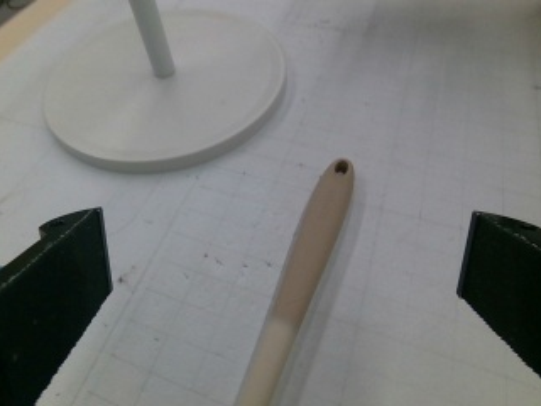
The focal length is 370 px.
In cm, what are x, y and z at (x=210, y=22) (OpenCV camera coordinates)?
(-5.9, -17.6, 35.3)

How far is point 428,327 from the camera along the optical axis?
0.197m

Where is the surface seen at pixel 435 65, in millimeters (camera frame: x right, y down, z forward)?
(143, -120, 327)

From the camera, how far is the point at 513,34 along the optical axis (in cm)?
35.0

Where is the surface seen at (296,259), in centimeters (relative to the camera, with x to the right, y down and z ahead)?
(1.4, 3.1, 20.5)

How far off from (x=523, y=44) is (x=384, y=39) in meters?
0.119

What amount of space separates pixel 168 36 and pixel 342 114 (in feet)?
0.607

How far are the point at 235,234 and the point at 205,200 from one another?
1.37 inches

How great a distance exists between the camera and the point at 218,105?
284 millimetres

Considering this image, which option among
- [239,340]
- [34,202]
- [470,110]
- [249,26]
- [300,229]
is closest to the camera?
[239,340]

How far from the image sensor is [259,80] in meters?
0.301

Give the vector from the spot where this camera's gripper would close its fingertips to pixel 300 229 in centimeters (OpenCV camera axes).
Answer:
(1.4, 0.9, 10.7)

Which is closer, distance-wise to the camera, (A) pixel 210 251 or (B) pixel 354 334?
(B) pixel 354 334

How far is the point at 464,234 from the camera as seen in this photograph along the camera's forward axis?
9.04 inches

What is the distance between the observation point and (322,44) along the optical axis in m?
0.348

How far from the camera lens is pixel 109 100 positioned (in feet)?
0.951

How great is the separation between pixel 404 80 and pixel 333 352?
0.768 ft

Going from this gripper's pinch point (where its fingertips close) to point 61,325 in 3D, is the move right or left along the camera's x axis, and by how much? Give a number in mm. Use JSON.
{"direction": "left", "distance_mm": 43}

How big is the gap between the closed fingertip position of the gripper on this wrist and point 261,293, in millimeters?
106

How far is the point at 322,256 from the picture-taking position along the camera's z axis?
8.16 inches

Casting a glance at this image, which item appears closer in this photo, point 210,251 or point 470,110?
point 210,251

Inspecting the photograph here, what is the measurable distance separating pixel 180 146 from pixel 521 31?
33.4 cm

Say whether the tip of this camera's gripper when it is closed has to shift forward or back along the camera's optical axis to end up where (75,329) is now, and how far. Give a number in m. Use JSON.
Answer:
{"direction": "back", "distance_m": 0.041}

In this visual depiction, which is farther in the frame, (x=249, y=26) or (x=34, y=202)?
(x=249, y=26)

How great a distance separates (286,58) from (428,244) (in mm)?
209

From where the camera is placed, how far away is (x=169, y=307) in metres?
0.203

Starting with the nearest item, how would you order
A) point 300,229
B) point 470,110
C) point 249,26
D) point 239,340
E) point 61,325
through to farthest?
point 61,325
point 239,340
point 300,229
point 470,110
point 249,26
